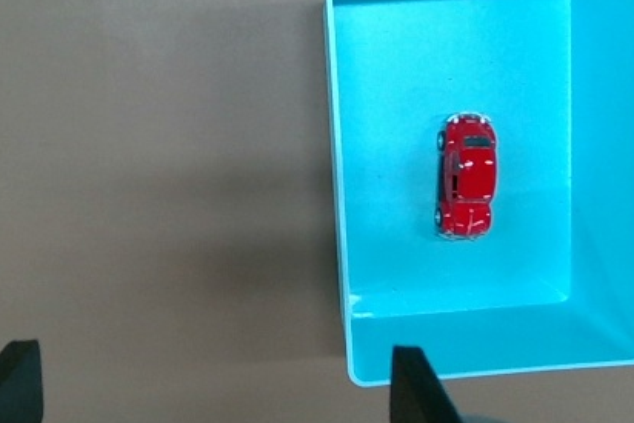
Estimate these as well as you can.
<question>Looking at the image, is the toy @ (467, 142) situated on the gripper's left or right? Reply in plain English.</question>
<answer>Relative to the end effector, the toy @ (467, 142) falls on the right.</answer>
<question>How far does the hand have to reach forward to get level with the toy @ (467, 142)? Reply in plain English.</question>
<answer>Ignoring sideways offset, the toy @ (467, 142) is ahead of the fingertips along the gripper's pointing direction by 343mm.</answer>
